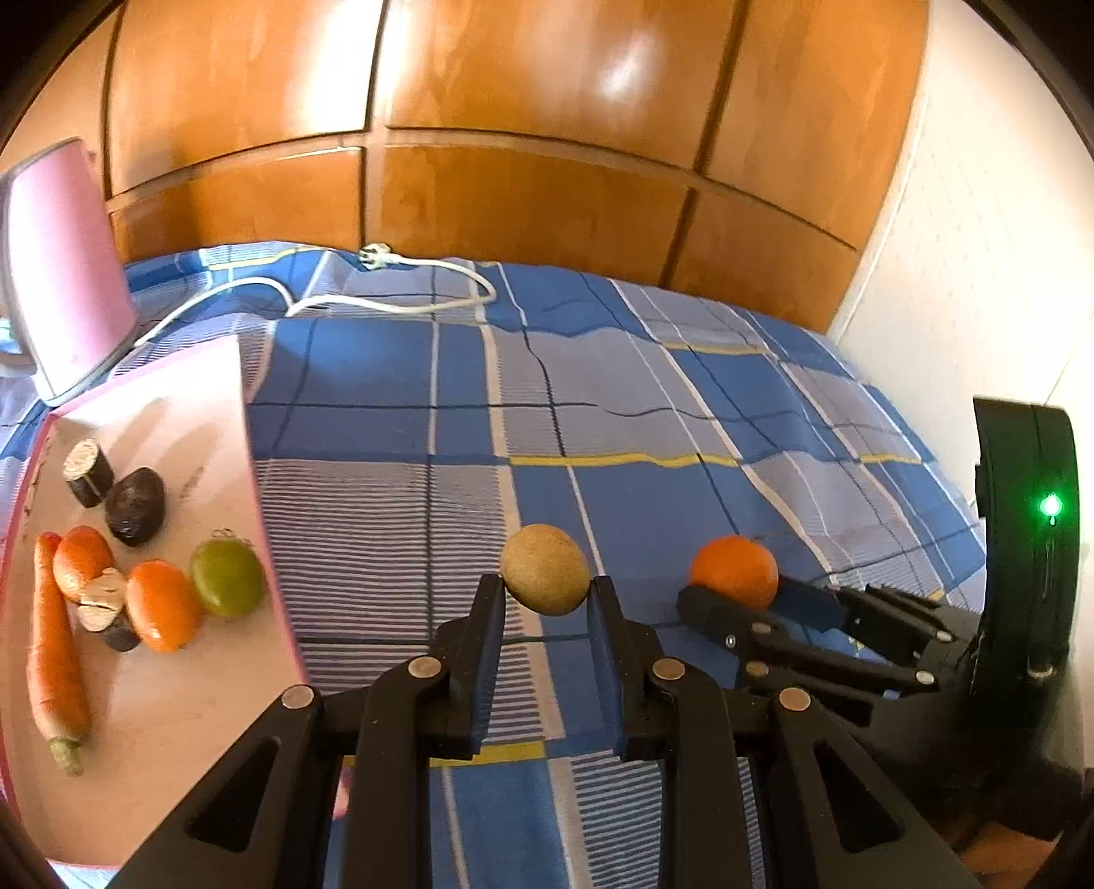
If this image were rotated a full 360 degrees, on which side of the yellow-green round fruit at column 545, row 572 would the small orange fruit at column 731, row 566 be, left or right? right
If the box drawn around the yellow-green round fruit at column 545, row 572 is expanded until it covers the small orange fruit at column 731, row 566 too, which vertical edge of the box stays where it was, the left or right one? left
